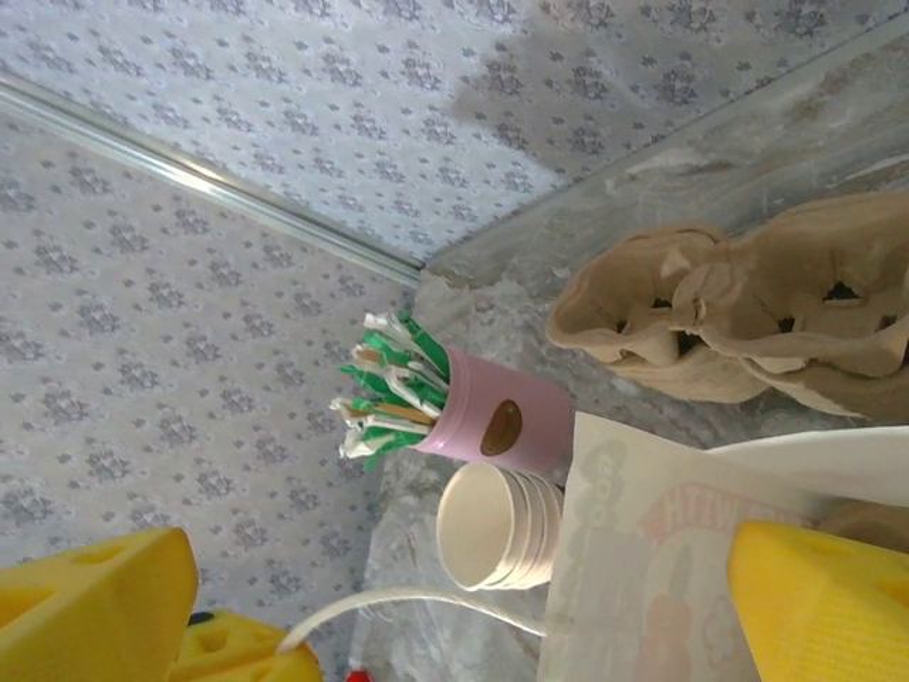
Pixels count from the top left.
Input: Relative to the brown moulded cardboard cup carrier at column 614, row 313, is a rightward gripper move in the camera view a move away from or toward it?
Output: Toward.
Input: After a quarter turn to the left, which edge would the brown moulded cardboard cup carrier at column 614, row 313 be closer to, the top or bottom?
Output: Top.
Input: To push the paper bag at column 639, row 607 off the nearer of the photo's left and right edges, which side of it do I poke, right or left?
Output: Left.
